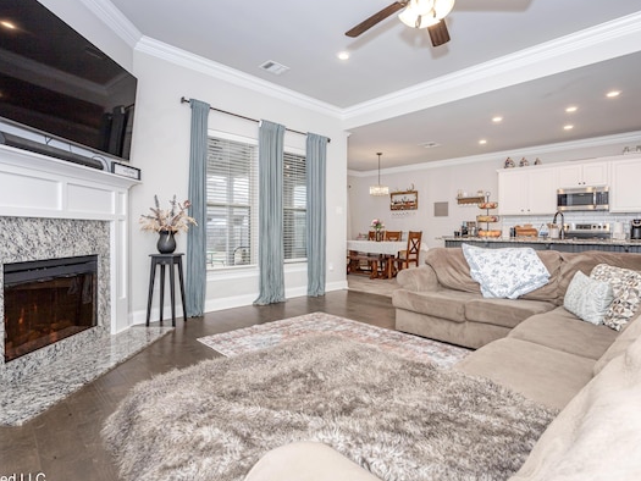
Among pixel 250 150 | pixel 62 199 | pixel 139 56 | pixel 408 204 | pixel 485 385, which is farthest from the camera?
pixel 408 204

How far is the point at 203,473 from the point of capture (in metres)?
0.98

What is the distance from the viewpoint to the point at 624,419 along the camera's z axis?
1.47ft

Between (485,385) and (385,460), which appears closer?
(385,460)

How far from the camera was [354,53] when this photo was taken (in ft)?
13.1

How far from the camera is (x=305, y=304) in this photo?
15.9 ft

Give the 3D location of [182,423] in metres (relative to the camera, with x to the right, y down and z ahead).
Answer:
(-0.50, 0.67, 1.28)

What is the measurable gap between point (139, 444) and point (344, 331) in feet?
7.92

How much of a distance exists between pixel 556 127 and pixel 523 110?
4.65 feet

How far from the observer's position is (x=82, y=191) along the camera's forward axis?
9.70ft

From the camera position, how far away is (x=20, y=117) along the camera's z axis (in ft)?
7.76

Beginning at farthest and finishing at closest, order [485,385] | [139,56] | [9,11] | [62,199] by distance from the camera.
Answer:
[139,56], [62,199], [9,11], [485,385]

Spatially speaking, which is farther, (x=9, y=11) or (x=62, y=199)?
(x=62, y=199)

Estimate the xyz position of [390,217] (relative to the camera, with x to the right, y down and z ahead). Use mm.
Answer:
(2060, -661, 10091)

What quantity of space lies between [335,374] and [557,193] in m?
6.94

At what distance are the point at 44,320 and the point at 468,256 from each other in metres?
3.69

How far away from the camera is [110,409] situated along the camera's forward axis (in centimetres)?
203

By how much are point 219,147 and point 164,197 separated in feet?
3.31

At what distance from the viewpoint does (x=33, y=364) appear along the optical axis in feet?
8.09

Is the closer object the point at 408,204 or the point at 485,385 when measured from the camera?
the point at 485,385

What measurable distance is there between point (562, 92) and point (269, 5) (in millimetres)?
3650

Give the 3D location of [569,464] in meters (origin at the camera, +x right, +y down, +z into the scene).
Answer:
(0.33, 0.30, 0.44)

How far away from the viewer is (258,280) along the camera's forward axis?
4.91 meters
